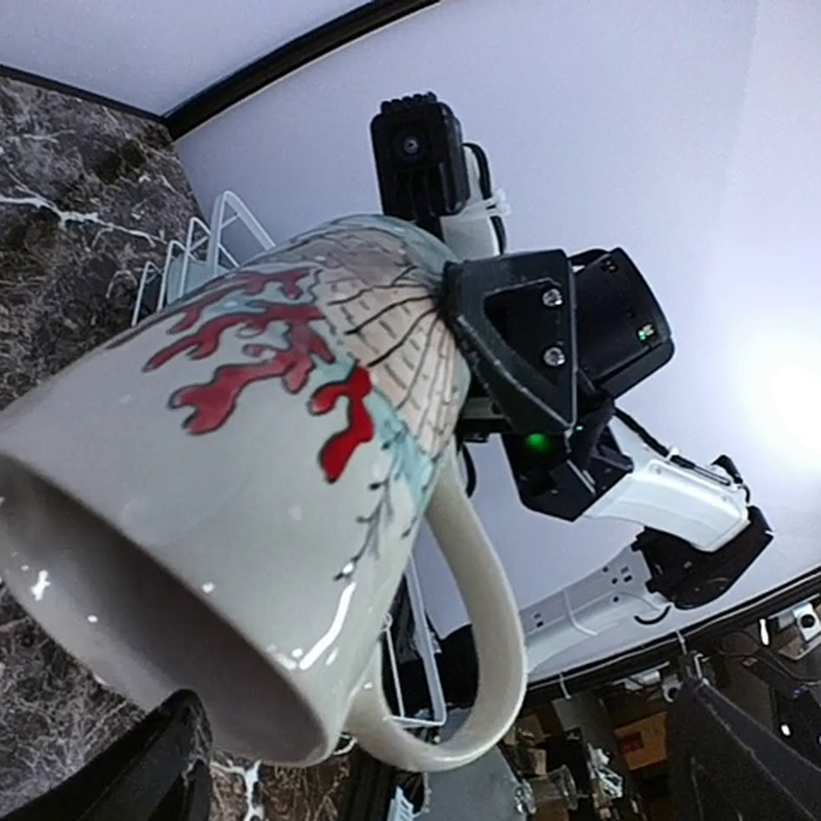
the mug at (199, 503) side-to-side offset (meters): left: 0.03
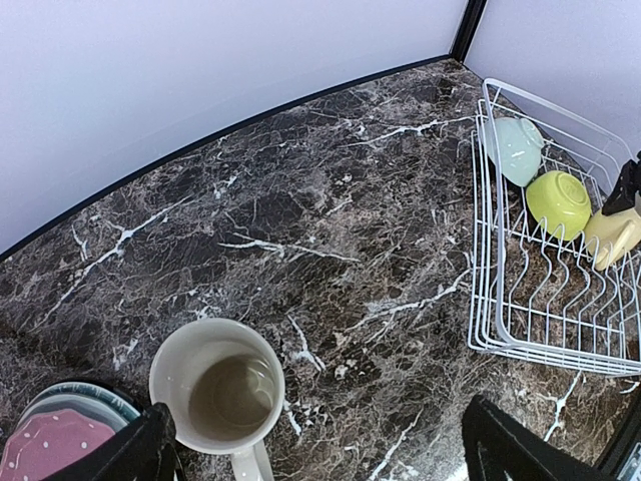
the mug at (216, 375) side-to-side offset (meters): left: 0.10
